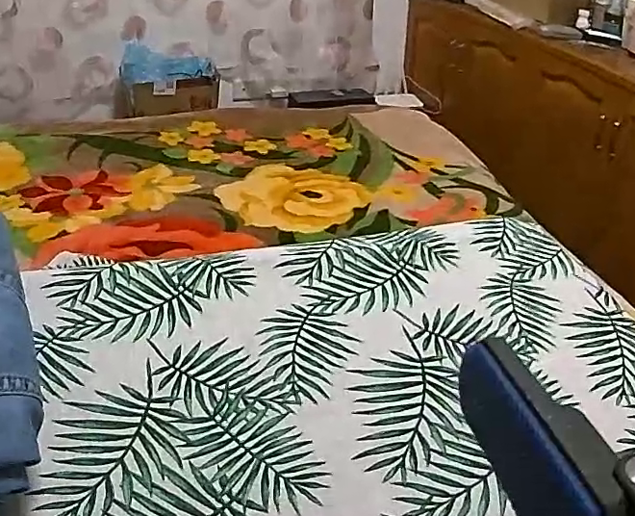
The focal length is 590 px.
- I need to know which is nearer the camera, the palm-leaf sheet at x=274, y=401 or the plush floral blanket at x=255, y=190.
(A) the palm-leaf sheet
(B) the plush floral blanket
- (A) the palm-leaf sheet
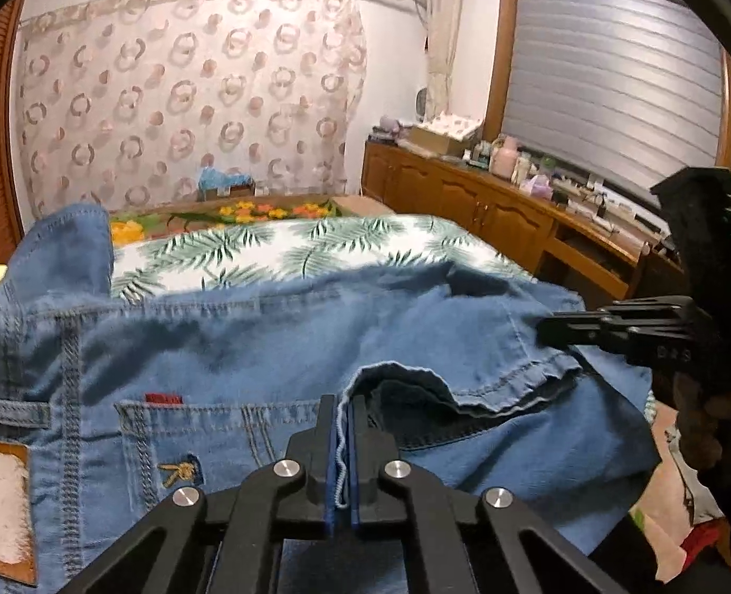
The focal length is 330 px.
- I need to know which is nearer the camera, the palm-leaf sheet at x=298, y=246 or the wooden sideboard at x=499, y=209.
(A) the wooden sideboard
(B) the palm-leaf sheet
- (B) the palm-leaf sheet
